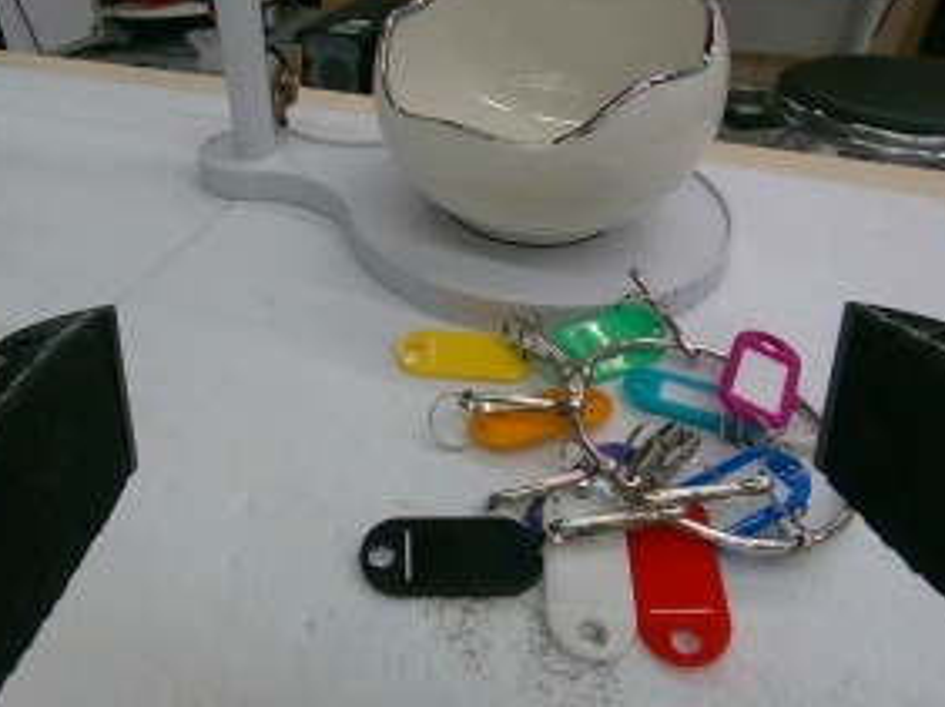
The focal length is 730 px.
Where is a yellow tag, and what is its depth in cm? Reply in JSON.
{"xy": [437, 353], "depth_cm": 25.7}
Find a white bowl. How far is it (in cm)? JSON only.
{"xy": [551, 61], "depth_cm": 32.4}
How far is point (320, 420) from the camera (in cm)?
23.5
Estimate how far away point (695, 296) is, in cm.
28.1
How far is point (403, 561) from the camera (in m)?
0.189
